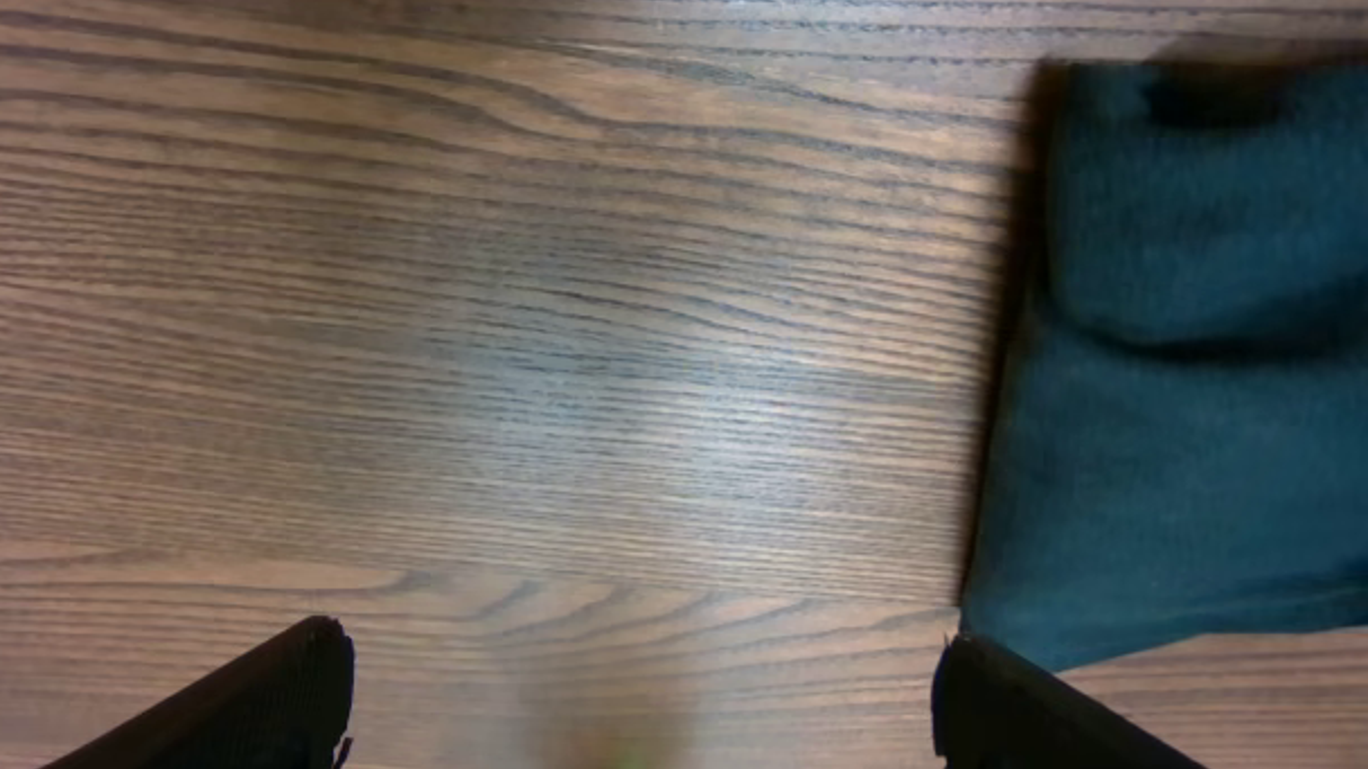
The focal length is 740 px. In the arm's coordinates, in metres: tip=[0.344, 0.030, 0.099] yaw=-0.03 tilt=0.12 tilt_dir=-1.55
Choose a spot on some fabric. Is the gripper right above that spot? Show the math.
Fabric: at (1175, 522)
Going straight down, the gripper lands at: (644, 301)
Gap right in the image ≈ 0.155 m
Gap up in the image ≈ -0.062 m
Image right, in the arm's axes = (cos(yaw), sin(yaw)) = (cos(-0.03), sin(-0.03)) = (1.000, -0.030)
Image up, in the arm's axes = (-sin(yaw), cos(yaw)) = (0.030, 1.000)
Move = gap right · image right + gap up · image up = 0.155 · (1.000, -0.030) + (-0.062) · (0.030, 1.000) = (0.153, -0.067) m
Goal = tip + move = (0.344, 0.030) + (0.153, -0.067) = (0.497, -0.037) m
Distance to move = √(0.153² + (-0.067)²) = 0.167 m
Lined up (within 0.02 m)? 0.167 ≥ 0.02, so no
